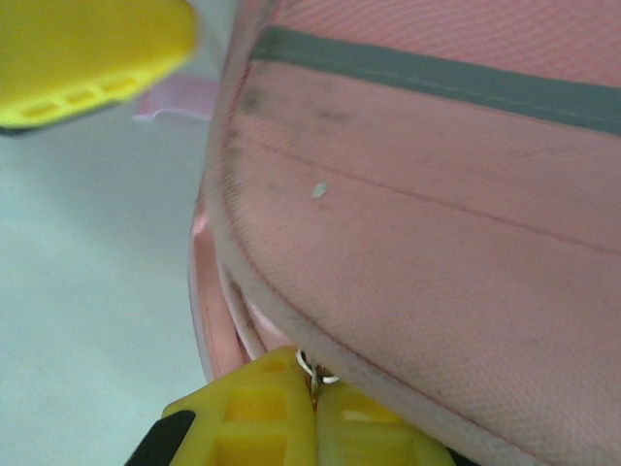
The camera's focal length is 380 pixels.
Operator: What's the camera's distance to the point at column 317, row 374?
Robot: I'd estimate 8 centimetres.
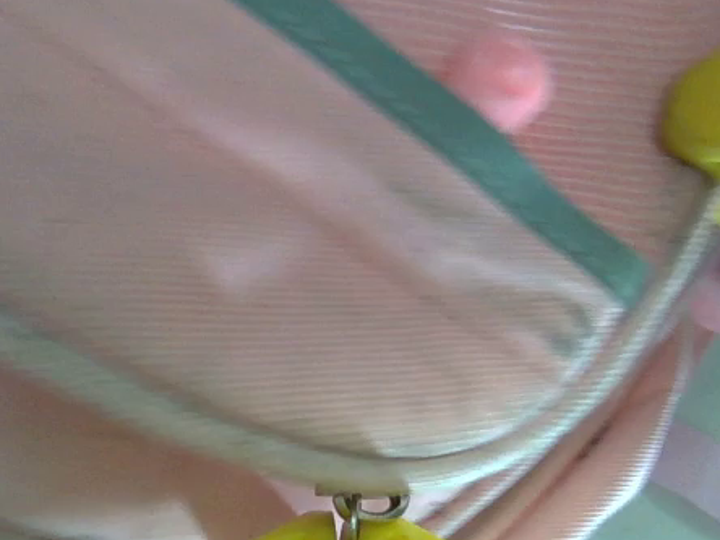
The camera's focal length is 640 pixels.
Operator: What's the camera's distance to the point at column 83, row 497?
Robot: I'd estimate 10 centimetres.
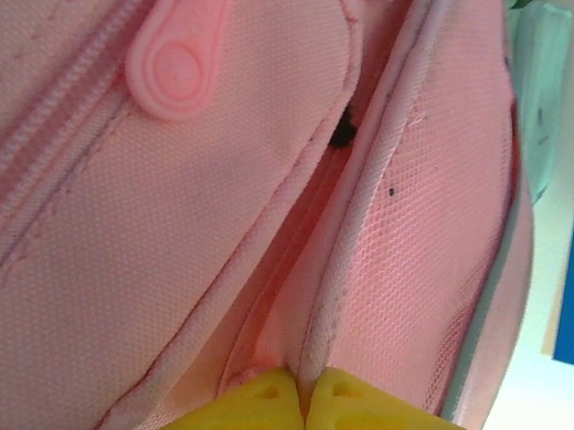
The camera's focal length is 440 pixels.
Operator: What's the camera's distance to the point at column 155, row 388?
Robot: I'd estimate 7 centimetres.
